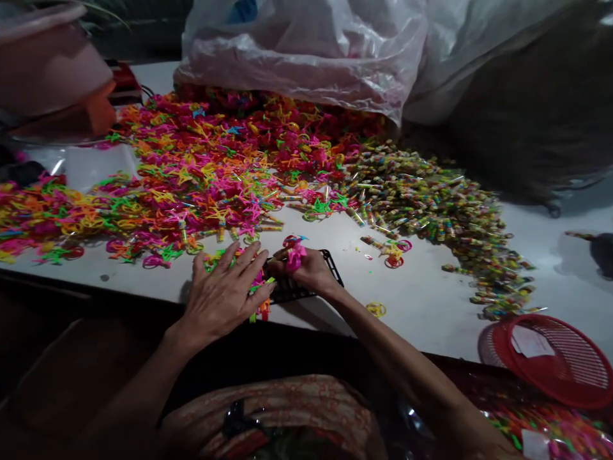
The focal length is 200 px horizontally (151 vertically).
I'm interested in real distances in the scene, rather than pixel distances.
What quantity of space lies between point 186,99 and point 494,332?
980 millimetres

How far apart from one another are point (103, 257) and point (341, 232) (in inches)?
18.36

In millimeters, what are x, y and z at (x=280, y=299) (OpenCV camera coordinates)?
(-46, 161, 347)

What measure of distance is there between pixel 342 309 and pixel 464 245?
13.04 inches

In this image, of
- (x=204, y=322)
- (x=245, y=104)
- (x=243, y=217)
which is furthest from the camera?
(x=245, y=104)

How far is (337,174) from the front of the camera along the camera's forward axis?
49.2 centimetres

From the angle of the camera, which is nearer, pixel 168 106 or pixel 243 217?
pixel 243 217

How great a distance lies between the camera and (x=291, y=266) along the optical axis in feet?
0.95

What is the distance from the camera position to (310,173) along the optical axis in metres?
0.50

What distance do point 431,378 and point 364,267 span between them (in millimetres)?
206

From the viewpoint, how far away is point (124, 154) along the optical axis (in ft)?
1.54

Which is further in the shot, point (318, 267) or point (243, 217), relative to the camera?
point (243, 217)

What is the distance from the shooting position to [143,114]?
541 mm

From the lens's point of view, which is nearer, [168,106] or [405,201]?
[405,201]

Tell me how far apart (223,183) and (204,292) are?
284 mm

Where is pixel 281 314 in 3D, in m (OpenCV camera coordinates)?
(-0.043, 0.188, 0.335)

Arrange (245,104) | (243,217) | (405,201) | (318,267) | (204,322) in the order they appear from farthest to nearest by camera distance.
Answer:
1. (245,104)
2. (405,201)
3. (243,217)
4. (318,267)
5. (204,322)

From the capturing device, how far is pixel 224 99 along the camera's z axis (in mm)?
523

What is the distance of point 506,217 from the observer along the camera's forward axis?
20.83 inches

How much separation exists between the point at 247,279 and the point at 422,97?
69.9 cm

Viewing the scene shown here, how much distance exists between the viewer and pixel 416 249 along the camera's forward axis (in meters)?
0.44

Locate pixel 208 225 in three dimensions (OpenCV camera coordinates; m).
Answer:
(-0.200, -0.010, 0.396)

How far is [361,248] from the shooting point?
423mm
